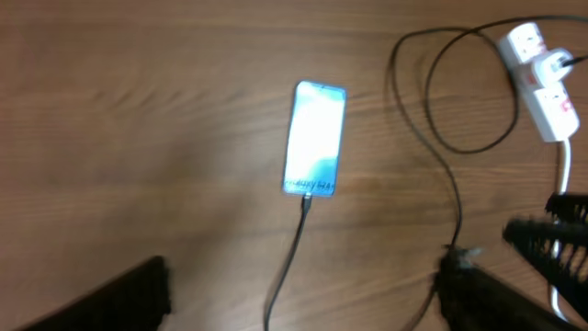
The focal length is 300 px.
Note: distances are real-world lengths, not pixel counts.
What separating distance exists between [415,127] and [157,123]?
1.242ft

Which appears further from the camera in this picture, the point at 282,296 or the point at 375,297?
the point at 375,297

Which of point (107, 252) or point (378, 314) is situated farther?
point (378, 314)

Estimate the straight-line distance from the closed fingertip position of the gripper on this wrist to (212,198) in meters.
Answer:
0.326

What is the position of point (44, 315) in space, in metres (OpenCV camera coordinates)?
(-0.303, 0.181, 0.358)

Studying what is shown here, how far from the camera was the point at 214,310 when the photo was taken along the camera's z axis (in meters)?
0.402

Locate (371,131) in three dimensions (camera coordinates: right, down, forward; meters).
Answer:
(0.117, -0.052, 0.453)

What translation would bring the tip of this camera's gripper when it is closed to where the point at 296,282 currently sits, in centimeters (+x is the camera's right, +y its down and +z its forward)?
(0.3, 13.3, 33.2)

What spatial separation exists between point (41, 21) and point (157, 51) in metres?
0.134

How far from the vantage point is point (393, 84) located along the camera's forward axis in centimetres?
46.2

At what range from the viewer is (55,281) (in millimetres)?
361

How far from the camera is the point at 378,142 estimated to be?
45.6 centimetres

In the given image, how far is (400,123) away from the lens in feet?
1.522

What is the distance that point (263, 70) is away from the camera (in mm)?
418

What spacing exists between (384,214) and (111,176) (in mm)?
383

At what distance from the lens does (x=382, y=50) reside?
458 mm

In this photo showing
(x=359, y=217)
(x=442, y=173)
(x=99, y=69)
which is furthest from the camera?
(x=442, y=173)

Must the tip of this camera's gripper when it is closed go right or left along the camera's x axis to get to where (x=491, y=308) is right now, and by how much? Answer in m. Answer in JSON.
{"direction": "right", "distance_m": 0.048}

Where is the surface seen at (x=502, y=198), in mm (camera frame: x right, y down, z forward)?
(355, 54, 506)

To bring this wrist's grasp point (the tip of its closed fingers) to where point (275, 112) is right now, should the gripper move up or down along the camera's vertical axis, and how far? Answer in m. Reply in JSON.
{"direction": "up", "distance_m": 0.109}

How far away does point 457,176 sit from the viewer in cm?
48.7

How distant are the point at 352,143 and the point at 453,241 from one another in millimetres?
235

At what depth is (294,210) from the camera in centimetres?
42.7

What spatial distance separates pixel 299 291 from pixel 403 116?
307 mm

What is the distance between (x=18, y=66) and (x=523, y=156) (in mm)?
754

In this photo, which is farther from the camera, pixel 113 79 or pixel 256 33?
pixel 256 33

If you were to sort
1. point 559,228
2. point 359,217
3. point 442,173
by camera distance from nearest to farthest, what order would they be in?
point 559,228, point 359,217, point 442,173
